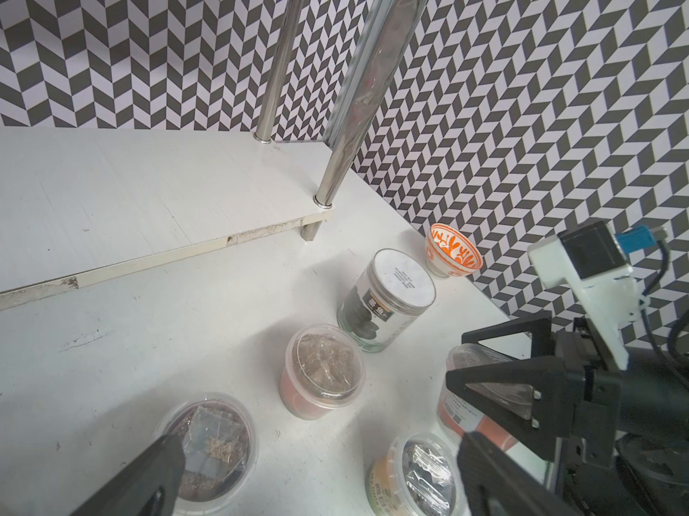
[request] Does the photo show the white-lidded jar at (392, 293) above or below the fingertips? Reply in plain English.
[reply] The white-lidded jar at (392, 293) appears above the fingertips in the photo.
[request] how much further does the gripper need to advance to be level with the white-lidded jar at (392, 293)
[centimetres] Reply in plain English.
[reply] Measured along the approach axis, the fingertips are short of the white-lidded jar at (392, 293) by 20.9 centimetres.
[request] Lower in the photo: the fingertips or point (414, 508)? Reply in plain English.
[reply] Point (414, 508) is lower in the photo.
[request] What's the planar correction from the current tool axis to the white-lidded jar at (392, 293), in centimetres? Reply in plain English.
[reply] The alignment correction needed for the white-lidded jar at (392, 293) in the gripper's own frame is 9.2 centimetres right and 6.8 centimetres down.
